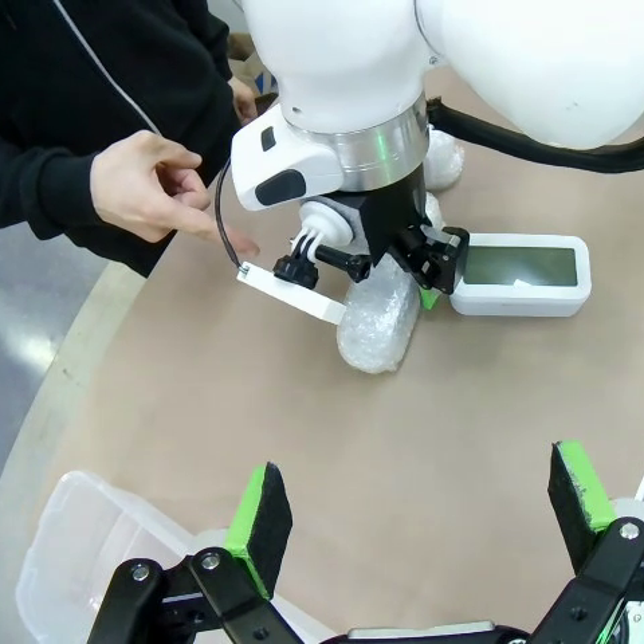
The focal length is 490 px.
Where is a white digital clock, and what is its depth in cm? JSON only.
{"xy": [527, 275], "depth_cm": 44.2}
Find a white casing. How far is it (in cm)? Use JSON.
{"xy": [523, 301], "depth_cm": 43.9}
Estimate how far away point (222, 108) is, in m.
0.67
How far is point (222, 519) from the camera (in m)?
0.45
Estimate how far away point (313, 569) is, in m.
0.42
